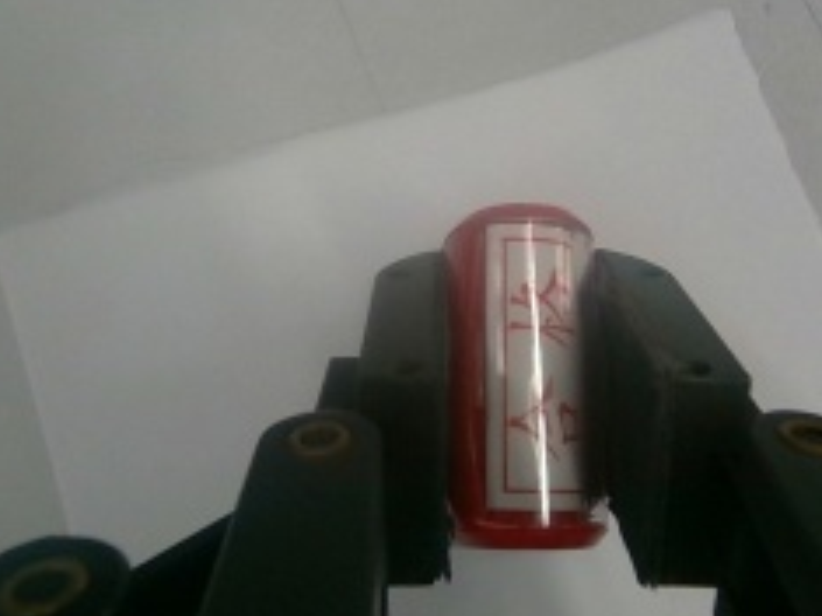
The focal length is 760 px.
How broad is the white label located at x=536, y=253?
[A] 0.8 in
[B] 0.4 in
[B] 0.4 in
